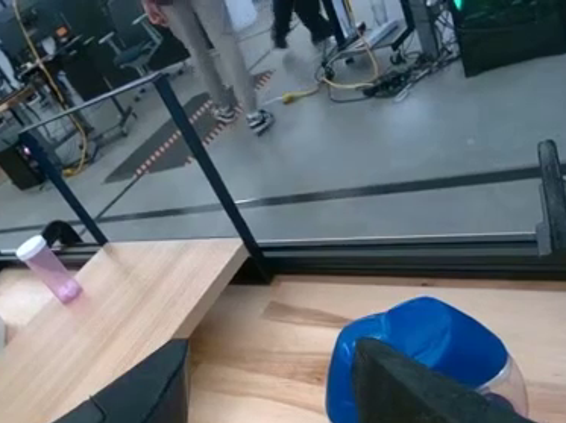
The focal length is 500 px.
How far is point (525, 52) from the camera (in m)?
2.07
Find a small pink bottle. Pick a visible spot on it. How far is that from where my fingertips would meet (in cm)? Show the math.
Where the fingertips would meet: pixel (275, 360), depth: about 10.9 cm
Small pink bottle: pixel (34, 252), depth: about 42.2 cm
Ahead = object depth - fingertip depth = 42.2 - 10.9 = 31.3 cm
Right of the fingertips: about -17.6 cm
Down from the fingertips: about -3.9 cm
Total distance = sqrt(ahead^2 + right^2 + down^2) = sqrt(31.3^2 + (-17.6)^2 + (-3.9)^2) = 36.1 cm
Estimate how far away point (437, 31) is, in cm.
249.6
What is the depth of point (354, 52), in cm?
309.9
